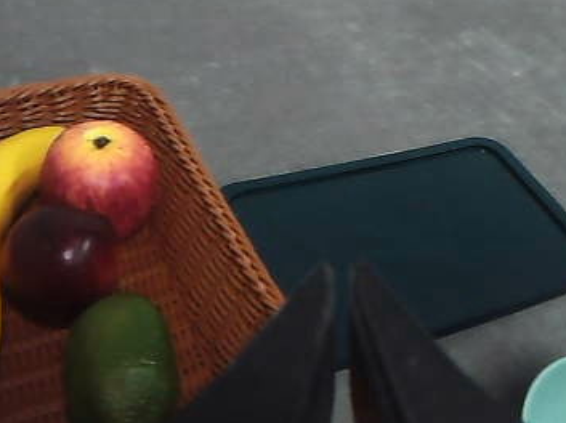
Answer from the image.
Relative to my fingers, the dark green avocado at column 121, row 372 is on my left.
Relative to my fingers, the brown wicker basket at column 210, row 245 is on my left.
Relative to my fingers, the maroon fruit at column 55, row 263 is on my left.
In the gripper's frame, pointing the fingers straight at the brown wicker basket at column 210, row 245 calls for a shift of 3.1 in to the left and 6.2 in down.
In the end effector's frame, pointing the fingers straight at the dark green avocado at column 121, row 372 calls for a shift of 4.2 in to the left and 6.6 in down.
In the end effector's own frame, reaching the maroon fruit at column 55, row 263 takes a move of 6.1 in to the left, 5.6 in down and 9.1 in forward.
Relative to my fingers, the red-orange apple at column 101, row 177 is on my left.
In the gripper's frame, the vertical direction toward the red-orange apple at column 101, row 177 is down.
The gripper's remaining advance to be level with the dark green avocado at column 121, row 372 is 7.0 in.
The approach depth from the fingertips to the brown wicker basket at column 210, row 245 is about 10.8 in.
